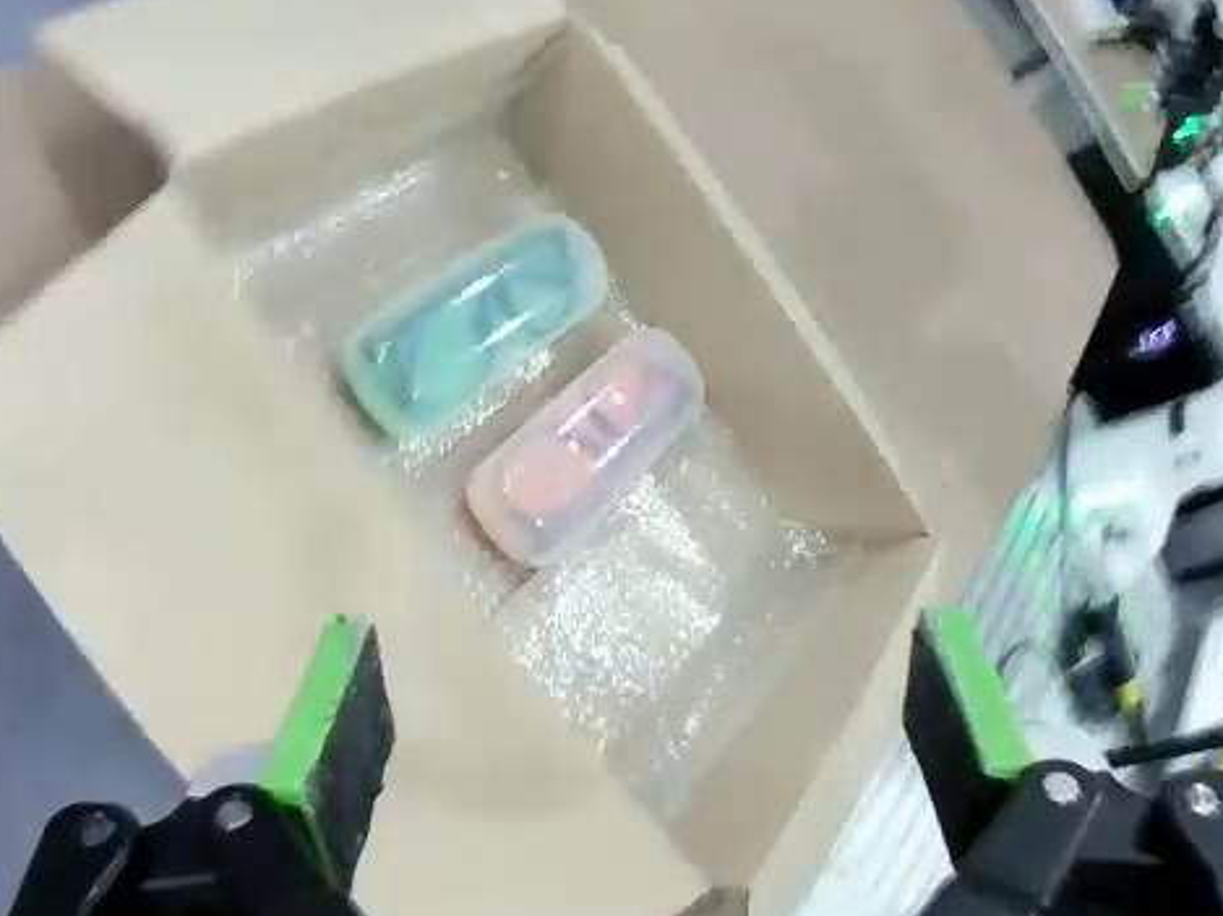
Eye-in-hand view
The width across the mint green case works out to 2.5 inches.
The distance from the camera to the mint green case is 18.0 inches.
